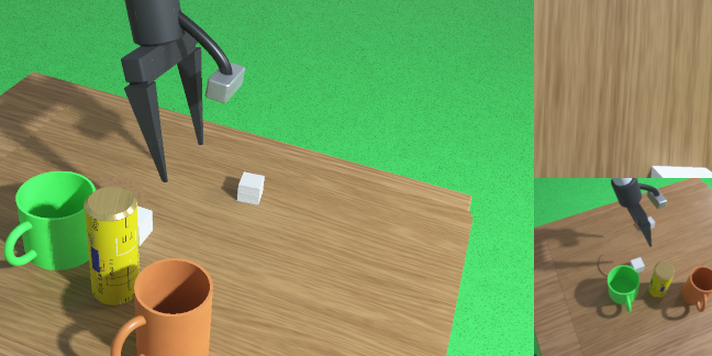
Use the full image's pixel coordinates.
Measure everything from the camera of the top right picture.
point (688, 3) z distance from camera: 19.6 cm
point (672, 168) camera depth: 19.9 cm
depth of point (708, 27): 20.0 cm
